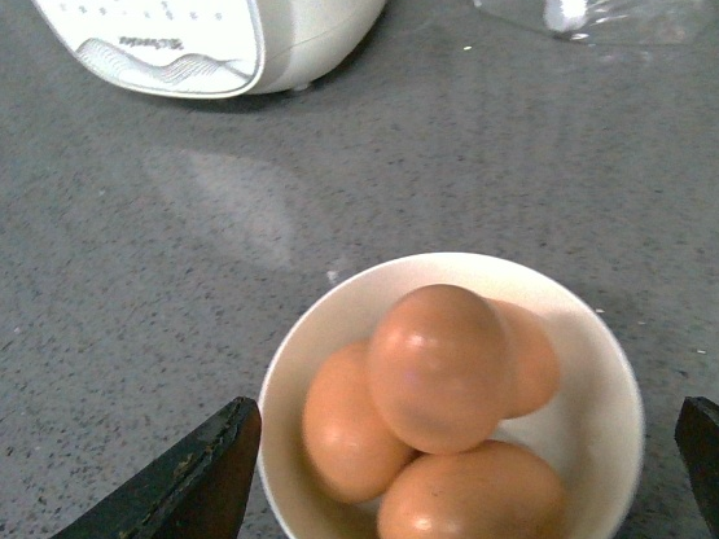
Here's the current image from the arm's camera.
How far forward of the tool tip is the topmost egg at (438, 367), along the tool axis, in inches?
around 1.1in

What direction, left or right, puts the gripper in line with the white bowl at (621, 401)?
right

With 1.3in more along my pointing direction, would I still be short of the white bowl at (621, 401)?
yep

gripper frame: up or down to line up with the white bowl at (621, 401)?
down

